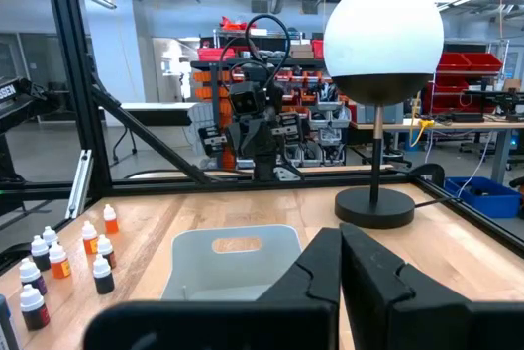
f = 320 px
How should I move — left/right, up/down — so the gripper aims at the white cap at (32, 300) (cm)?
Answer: That's 29cm to the left and 17cm down.
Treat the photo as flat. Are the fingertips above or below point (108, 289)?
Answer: The fingertips appear above point (108, 289) in the photo.
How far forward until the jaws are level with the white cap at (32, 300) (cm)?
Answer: About 16cm along the axis.
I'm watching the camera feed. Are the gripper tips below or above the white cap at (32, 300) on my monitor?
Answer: The gripper tips appear above the white cap at (32, 300) in the photo.
